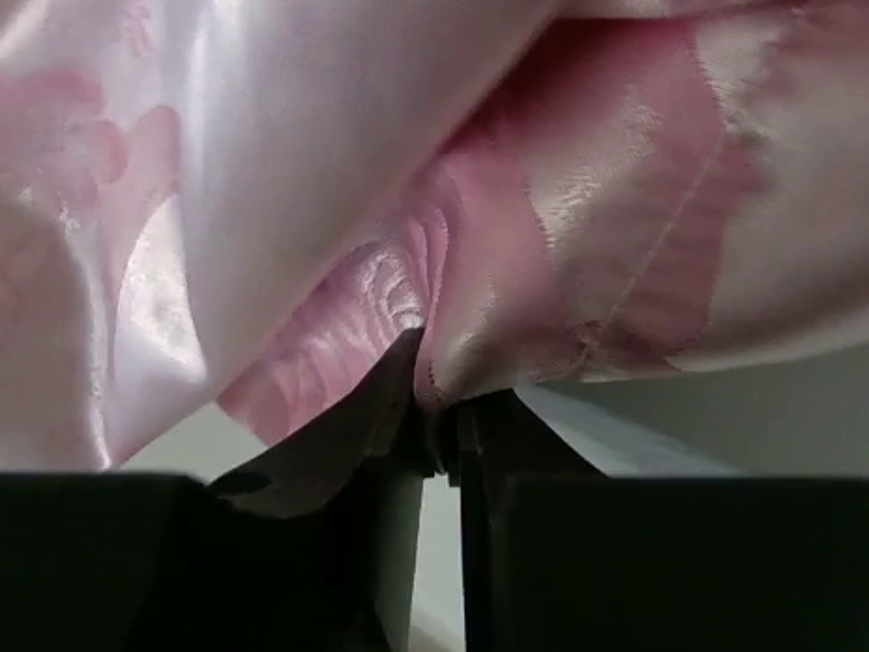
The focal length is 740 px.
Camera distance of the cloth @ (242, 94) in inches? 5.2
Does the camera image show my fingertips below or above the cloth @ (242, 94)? below
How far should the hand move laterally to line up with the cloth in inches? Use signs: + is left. 1.4
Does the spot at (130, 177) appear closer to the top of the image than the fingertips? yes
